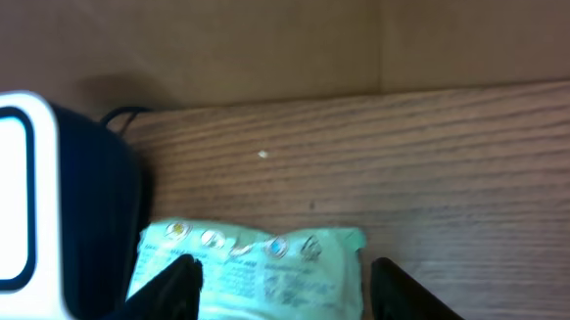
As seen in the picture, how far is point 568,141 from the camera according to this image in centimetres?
16.4

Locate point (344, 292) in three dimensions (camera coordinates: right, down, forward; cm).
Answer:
(3.1, 6.8, 16.3)

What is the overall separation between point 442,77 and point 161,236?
0.619 ft

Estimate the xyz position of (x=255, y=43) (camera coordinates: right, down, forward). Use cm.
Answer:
(-1.7, -6.6, 18.0)

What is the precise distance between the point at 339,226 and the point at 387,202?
30mm

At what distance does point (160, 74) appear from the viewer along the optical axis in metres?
0.218

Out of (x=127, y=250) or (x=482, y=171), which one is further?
(x=127, y=250)

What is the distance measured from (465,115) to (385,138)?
48mm

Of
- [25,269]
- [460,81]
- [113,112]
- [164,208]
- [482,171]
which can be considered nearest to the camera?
[25,269]

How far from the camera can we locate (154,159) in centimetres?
23.2

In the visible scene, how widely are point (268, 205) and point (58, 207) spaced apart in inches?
4.20

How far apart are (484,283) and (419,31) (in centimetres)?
12.9

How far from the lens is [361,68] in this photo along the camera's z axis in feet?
0.624

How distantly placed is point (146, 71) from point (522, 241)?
0.242 meters

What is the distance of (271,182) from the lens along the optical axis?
0.201 m

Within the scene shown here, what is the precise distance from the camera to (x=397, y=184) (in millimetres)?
180

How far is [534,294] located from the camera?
145 millimetres

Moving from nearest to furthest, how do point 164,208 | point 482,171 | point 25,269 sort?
point 25,269 < point 482,171 < point 164,208

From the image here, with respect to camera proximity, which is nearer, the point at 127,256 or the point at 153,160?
the point at 127,256

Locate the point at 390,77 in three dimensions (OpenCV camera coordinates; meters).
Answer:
(0.065, -0.051, 0.194)

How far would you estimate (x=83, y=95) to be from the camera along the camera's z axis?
0.250 metres

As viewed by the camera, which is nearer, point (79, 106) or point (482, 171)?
point (482, 171)

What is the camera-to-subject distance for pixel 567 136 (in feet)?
0.542
